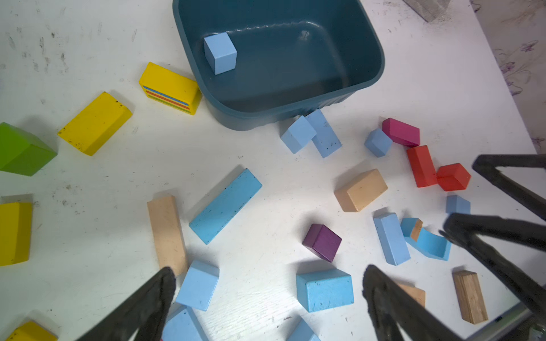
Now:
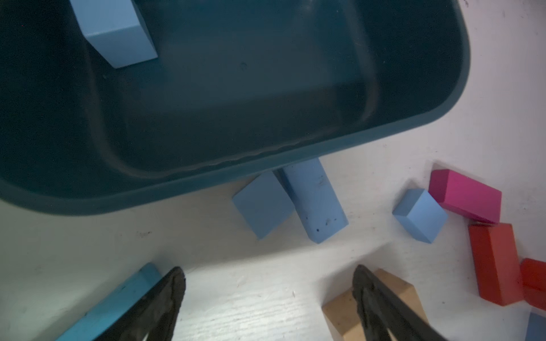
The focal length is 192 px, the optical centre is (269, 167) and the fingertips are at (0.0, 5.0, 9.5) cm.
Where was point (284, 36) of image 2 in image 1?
[295, 54]
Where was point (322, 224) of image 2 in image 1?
[329, 145]
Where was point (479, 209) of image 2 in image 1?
[408, 138]
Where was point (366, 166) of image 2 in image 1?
[347, 120]
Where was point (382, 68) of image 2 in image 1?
[348, 68]
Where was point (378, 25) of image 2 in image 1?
[343, 47]
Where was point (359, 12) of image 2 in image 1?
[333, 40]
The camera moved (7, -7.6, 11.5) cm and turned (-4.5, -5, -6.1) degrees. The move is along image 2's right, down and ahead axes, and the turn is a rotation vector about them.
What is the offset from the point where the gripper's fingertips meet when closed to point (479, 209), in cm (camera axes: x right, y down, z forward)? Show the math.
In image 1: (408, 138)
Lens distortion: small
Without the rotation = (408, 138) rotated by (4.5, 5, 6.1) degrees = (441, 137)
Parallax in y = 137 − 209 = -72 px
Pixels from centre = 137 − 167 = -30 px
Depth = (focal length × move down − pixels from centre × move ahead) ÷ parallax = (192 × (-7.6) − (-30) × 11.5) ÷ (-72) = (-1459.2 − (-345)) ÷ (-72) = -1114.2 ÷ (-72) = 15.5 cm
Right of the camera ≈ 17.0 cm
Down from the camera ≈ 3.2 cm
Offset = (right, down, depth) − fingertips = (17.0, 3.2, 15.5) − (0.0, 5.0, 9.5) = (17.0, -1.8, 6.0) cm
Is that point where the fingertips would close? no
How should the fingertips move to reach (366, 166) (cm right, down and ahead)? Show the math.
In image 1: (347, 120)
Lens distortion: small, but non-square pixels can throw off triangulation
Depth by eye ≈ 16.5 cm
Right of the camera = (x − centre x) × depth ÷ focal length = (366 − 269) × 16.5 ÷ 192 = 8.3 cm
Down from the camera = (y − centre y) × depth ÷ focal length = (166 − 167) × 16.5 ÷ 192 = -0.1 cm
Offset = (right, down, depth) − fingertips = (8.3, -0.1, 16.5) − (0.0, 5.0, 9.5) = (8.3, -5.1, 7.0) cm
Is that point where the fingertips would close? no
